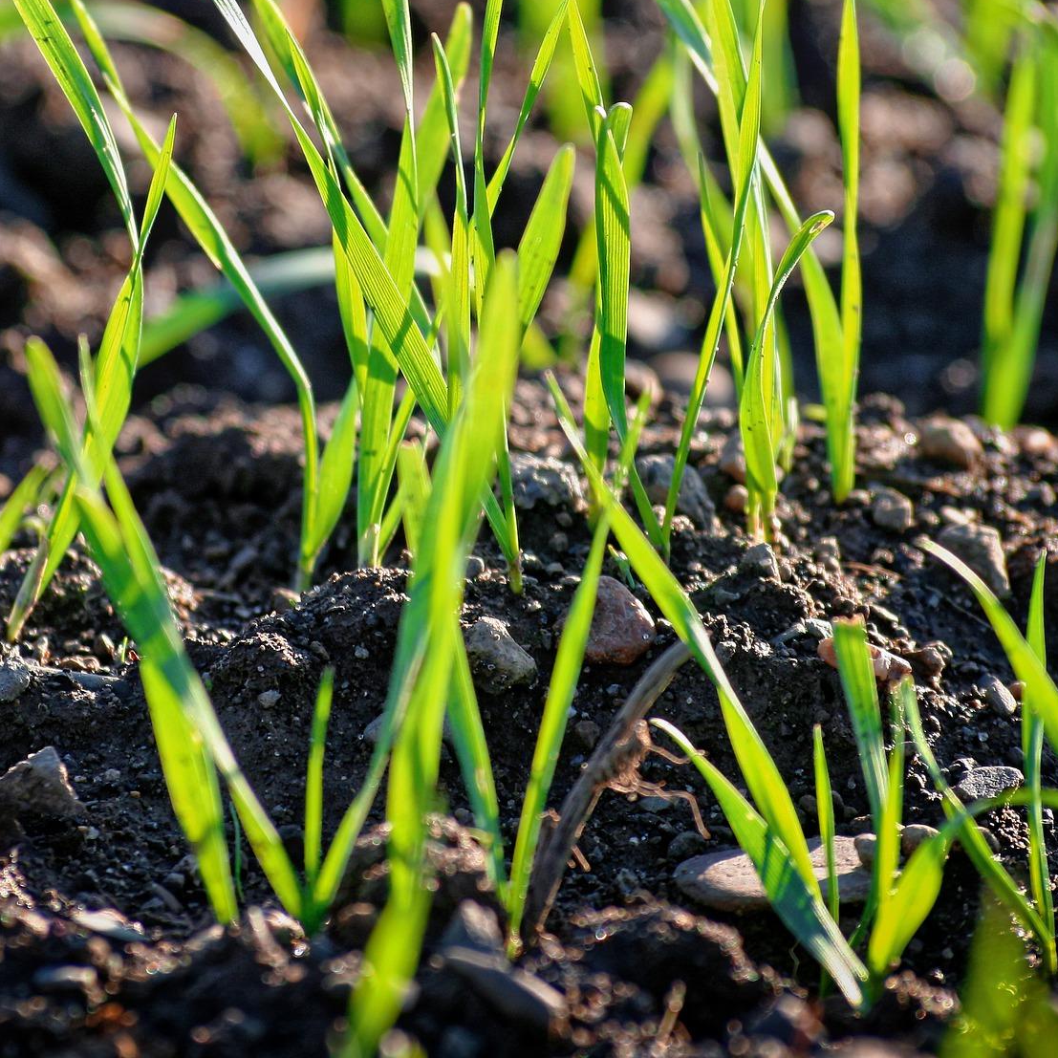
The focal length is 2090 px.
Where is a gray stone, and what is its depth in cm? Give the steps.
Position in the image: (747, 884)
Endpoints: (676, 884), (864, 872)
Size in pixels = √((864 − 676)² + (884 − 872)²) = 188 px
Actual size ≈ 2.4 cm
Depth = focal length × actual size / size in pixels = 2090 × 2.4 / 188 = 26.7 cm
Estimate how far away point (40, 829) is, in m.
0.27
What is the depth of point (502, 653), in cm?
28.1
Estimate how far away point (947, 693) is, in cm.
29.6
